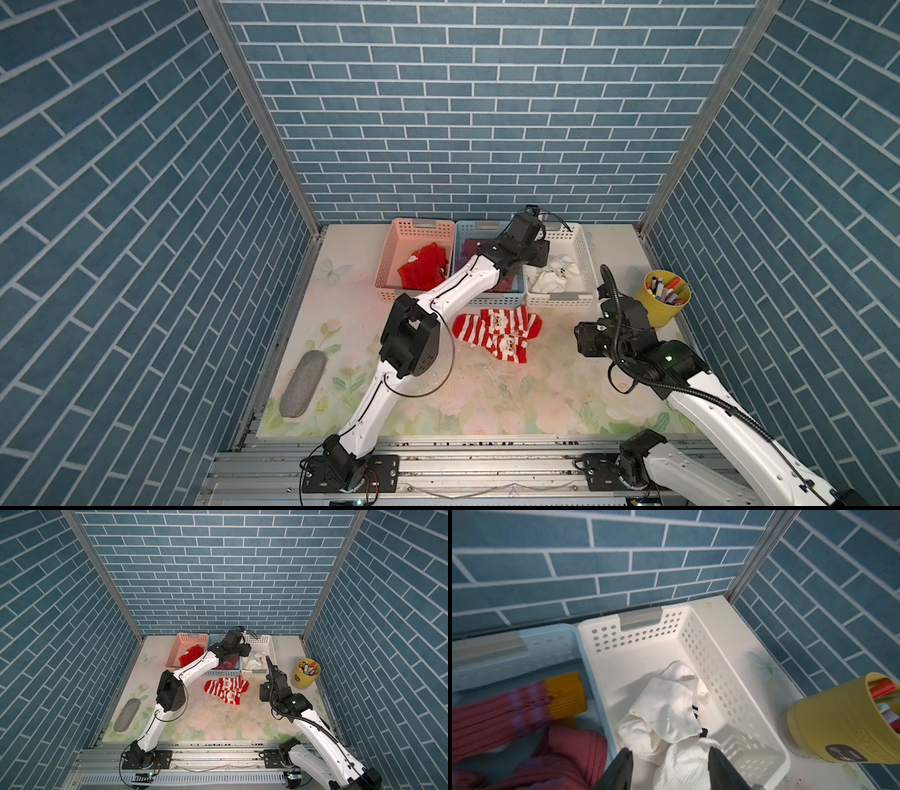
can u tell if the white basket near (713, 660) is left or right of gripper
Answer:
right
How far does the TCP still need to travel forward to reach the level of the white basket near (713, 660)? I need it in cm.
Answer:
19.1
